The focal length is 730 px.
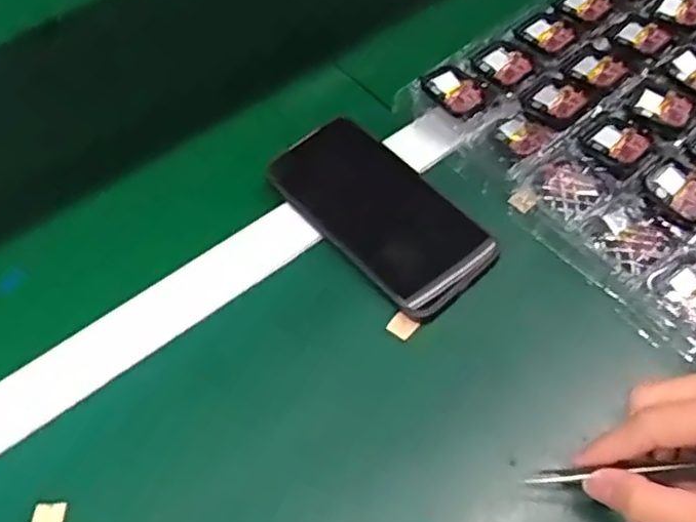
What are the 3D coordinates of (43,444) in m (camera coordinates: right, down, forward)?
(-0.168, 0.101, 0.438)

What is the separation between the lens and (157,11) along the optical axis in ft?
3.666

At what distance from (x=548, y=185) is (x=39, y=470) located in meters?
0.343

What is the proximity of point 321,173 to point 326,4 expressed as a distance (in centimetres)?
63.6

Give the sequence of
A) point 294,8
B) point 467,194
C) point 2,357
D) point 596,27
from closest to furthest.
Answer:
point 467,194
point 596,27
point 2,357
point 294,8

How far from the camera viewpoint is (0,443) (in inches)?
17.36

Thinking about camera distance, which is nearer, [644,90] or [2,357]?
[644,90]

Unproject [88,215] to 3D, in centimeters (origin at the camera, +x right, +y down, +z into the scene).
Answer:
(-19.8, -3.6, 58.7)

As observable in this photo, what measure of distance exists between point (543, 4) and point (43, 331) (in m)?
0.466

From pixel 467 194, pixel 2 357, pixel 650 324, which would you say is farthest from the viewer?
pixel 2 357

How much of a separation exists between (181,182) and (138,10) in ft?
2.130

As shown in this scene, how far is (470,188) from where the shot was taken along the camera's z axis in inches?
18.89

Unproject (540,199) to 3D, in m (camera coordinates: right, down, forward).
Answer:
(0.126, -0.040, 0.463)

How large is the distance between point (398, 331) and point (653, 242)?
170mm

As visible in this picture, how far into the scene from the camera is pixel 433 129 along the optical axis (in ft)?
1.654

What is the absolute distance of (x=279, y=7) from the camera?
1.076 metres

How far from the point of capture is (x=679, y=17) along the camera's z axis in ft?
1.712

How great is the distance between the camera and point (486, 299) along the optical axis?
0.467 meters

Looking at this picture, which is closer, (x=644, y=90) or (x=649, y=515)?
(x=649, y=515)

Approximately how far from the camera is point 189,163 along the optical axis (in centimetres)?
57.4

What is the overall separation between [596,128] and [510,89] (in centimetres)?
6.9

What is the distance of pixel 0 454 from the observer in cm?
43.9

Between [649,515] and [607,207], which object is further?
[607,207]
